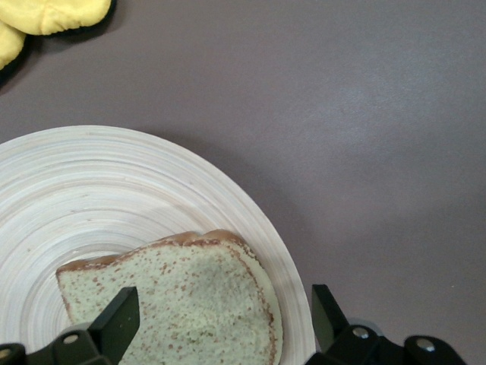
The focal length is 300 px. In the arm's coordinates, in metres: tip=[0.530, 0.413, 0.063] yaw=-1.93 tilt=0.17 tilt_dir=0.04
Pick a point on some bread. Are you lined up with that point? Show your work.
Bread: at (209, 311)
Spot straight below the gripper: (229, 281)
Error right in the picture ≈ -0.013 m
Error up in the picture ≈ -0.020 m
Picture right, in the arm's axes = (cos(yaw), sin(yaw)) = (cos(-1.93), sin(-1.93)) = (-0.352, -0.936)
Picture up, in the arm's axes = (-sin(yaw), cos(yaw)) = (0.936, -0.352)
Move = error right × picture right + error up × picture up = -0.013 × (-0.352, -0.936) + (-0.020) × (0.936, -0.352) = (-0.014, 0.019) m
Goal = tip + move = (0.530, 0.413) + (-0.014, 0.019) = (0.516, 0.432) m
Length of the move = √((-0.014)² + 0.019²) = 0.024 m
Lined up (within 0.02 m)? 0.024 ≥ 0.02, so no
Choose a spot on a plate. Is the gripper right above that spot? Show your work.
Plate: at (88, 190)
Spot straight below the gripper: (229, 281)
Error right in the picture ≈ -0.101 m
Error up in the picture ≈ 0.057 m
Picture right, in the arm's axes = (cos(yaw), sin(yaw)) = (cos(-1.93), sin(-1.93)) = (-0.352, -0.936)
Picture up, in the arm's axes = (-sin(yaw), cos(yaw)) = (0.936, -0.352)
Move = error right × picture right + error up × picture up = -0.101 × (-0.352, -0.936) + 0.057 × (0.936, -0.352) = (0.089, 0.074) m
Goal = tip + move = (0.530, 0.413) + (0.089, 0.074) = (0.619, 0.487) m
Length of the move = √(0.089² + 0.074²) = 0.116 m
Lined up (within 0.02 m)? 0.116 ≥ 0.02, so no
